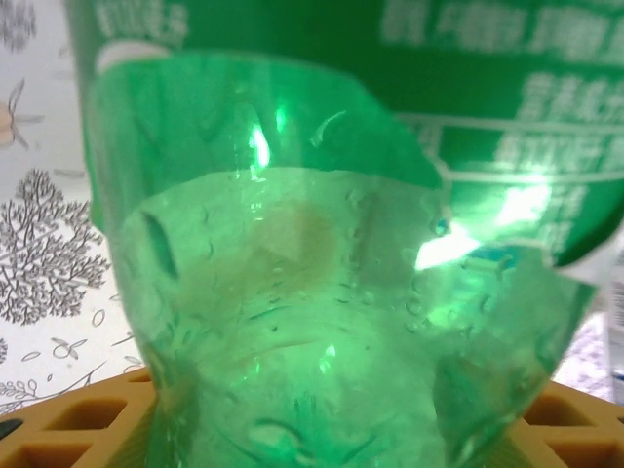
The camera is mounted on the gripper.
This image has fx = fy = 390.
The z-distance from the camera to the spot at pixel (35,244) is 6 in.
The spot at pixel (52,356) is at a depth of 6 in.
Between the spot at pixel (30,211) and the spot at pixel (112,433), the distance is 5 in.
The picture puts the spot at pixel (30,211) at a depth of 6 in.
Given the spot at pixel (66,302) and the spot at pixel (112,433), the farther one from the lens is the spot at pixel (66,302).
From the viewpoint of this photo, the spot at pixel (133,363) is 7 in away.
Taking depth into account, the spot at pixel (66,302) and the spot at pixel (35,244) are 1 in apart.
